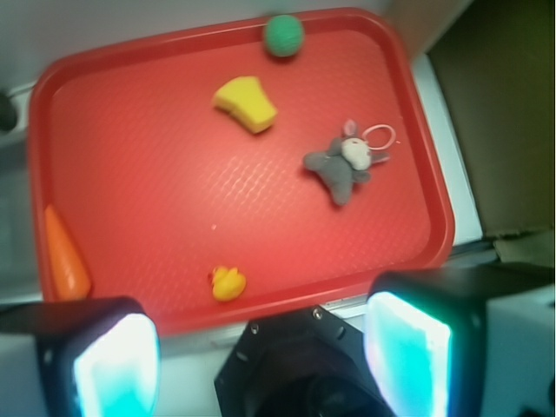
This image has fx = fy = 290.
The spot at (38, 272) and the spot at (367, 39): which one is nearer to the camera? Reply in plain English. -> In the comparison between the spot at (38, 272) and the spot at (367, 39), the closer to the camera is the spot at (38, 272).
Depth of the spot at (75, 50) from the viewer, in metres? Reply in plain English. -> In camera coordinates, the spot at (75, 50) has a depth of 0.297m.
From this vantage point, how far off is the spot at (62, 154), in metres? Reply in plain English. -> The camera is separated from the spot at (62, 154) by 0.296m.
